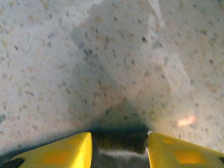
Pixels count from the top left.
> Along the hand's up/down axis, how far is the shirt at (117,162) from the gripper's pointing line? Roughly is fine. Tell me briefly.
Approximately 3 centimeters down.
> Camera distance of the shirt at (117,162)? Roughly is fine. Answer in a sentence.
The shirt at (117,162) sits about 11 centimeters away.
